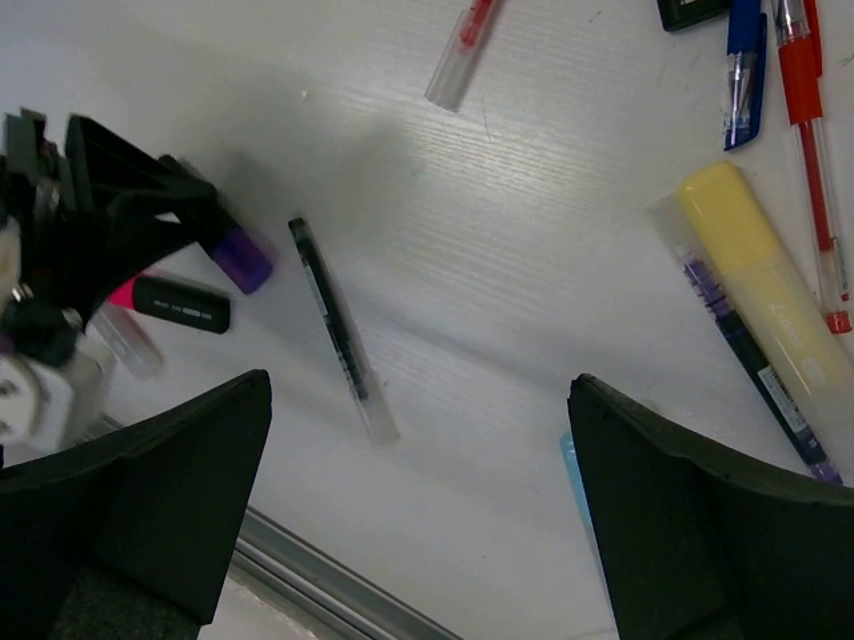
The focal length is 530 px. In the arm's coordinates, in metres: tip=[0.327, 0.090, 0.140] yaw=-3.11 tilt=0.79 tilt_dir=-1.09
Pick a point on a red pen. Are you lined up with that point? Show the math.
Red pen: at (802, 46)
Going straight down, the gripper lands at: (529, 314)
Gap right in the picture ≈ 0.101 m
Gap up in the picture ≈ 0.109 m
Picture right, in the arm's axes = (cos(yaw), sin(yaw)) = (cos(-3.11), sin(-3.11)) = (-1.000, -0.032)
Picture up, in the arm's axes = (-sin(yaw), cos(yaw)) = (0.032, -1.000)
Move = gap right × picture right + gap up × picture up = 0.101 × (-1.000, -0.032) + 0.109 × (0.032, -1.000) = (-0.098, -0.112) m
Target = tip + move = (0.327, 0.090) + (-0.098, -0.112) = (0.229, -0.022) m
Distance to move = √((-0.098)² + (-0.112)²) = 0.149 m
Lined up (within 0.02 m)? 0.149 ≥ 0.02, so no
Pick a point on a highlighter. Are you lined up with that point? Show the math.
Highlighter: at (763, 283)
Going straight down, the gripper lands at: (529, 314)
Gap right in the picture ≈ 0.097 m
Gap up in the picture ≈ 0.021 m
Picture right, in the arm's axes = (cos(yaw), sin(yaw)) = (cos(-3.11), sin(-3.11)) = (-1.000, -0.032)
Picture up, in the arm's axes = (-sin(yaw), cos(yaw)) = (0.032, -1.000)
Move = gap right × picture right + gap up × picture up = 0.097 × (-1.000, -0.032) + 0.021 × (0.032, -1.000) = (-0.096, -0.024) m
Target = tip + move = (0.327, 0.090) + (-0.096, -0.024) = (0.231, 0.066) m
Distance to move = √((-0.096)² + (-0.024)²) = 0.099 m
Lined up (within 0.02 m)? 0.099 ≥ 0.02, so no
